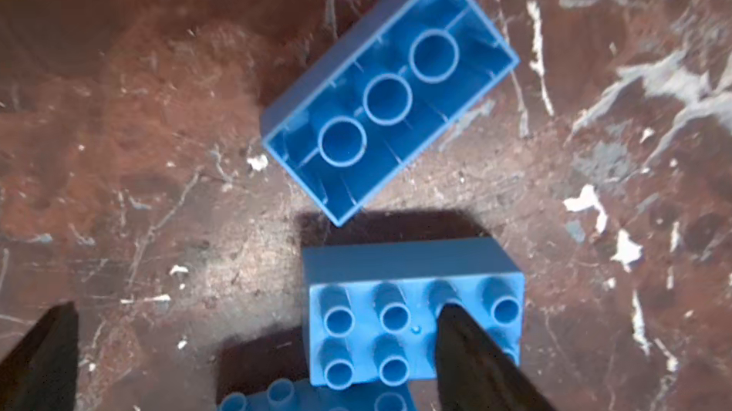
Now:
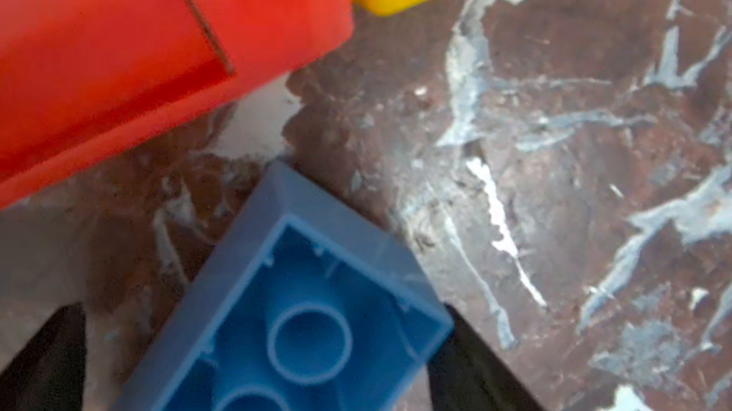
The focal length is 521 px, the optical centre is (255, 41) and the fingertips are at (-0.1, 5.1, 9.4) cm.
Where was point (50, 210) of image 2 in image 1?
out of view
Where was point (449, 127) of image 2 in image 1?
out of view
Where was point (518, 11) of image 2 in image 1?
out of view
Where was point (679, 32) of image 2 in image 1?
out of view
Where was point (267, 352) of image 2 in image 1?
[407, 56]
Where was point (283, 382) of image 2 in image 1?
[411, 78]
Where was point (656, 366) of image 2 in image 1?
[611, 176]
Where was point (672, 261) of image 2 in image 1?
[636, 105]
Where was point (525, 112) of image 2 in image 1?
out of view
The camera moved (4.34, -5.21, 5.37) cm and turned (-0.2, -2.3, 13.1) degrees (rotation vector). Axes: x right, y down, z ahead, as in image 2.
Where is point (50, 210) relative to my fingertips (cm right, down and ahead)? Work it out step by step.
Match in image 1: out of view, so can't triangulate
Estimated depth ≈ 9.9 cm
Right of the camera ≈ -3.9 cm
Down from the camera ≈ 3.0 cm
Offset = (right, down, depth) - fingertips = (-3.9, 3.0, 9.9) - (-0.1, 5.1, 9.4) = (-3.8, -2.1, 0.5) cm
Between the fingers? maybe
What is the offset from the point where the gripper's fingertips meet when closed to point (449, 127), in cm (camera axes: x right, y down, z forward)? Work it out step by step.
Match in image 1: out of view, so can't triangulate
Estimated depth ≈ 9.9 cm
Right of the camera = (x - centre x) · depth / focal length = (449 - 255) · 9.9 / 521 = 3.7 cm
Down from the camera = (y - centre y) · depth / focal length = (127 - 41) · 9.9 / 521 = 1.6 cm
Offset = (right, down, depth) - fingertips = (3.7, 1.6, 9.9) - (-0.1, 5.1, 9.4) = (3.8, -3.5, 0.5) cm
Between the fingers? no
